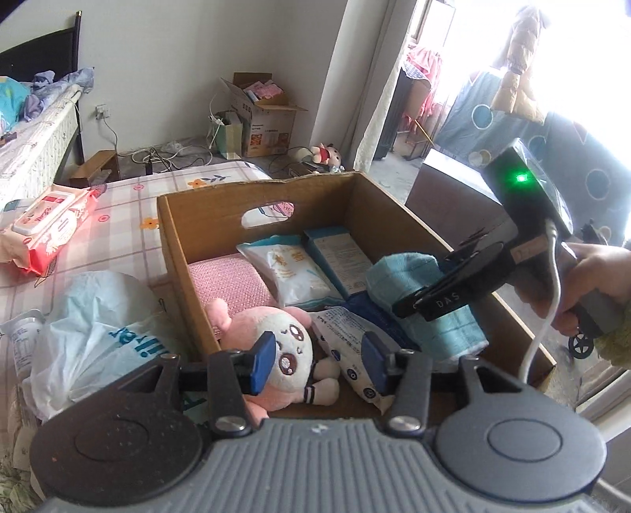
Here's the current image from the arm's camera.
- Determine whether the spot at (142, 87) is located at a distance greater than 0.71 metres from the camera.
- yep
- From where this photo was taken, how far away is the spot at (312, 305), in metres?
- About 0.323 metres.
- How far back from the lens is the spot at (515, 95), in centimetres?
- Roughly 120.9 centimetres from the viewpoint.
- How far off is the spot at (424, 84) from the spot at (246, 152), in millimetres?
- Close to 1259 millimetres.
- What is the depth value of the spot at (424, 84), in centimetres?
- That's 160.4 centimetres.
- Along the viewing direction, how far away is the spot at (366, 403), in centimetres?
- I'd estimate 27.3 centimetres.
